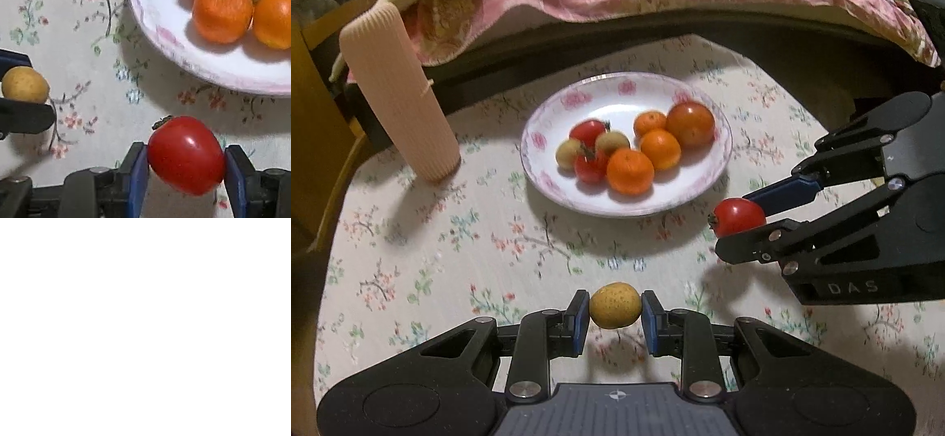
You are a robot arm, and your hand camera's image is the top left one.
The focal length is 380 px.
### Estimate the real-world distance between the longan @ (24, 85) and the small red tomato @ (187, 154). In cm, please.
9.0

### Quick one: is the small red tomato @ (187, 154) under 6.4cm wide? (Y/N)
Y.

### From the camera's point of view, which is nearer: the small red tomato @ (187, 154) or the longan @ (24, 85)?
small red tomato

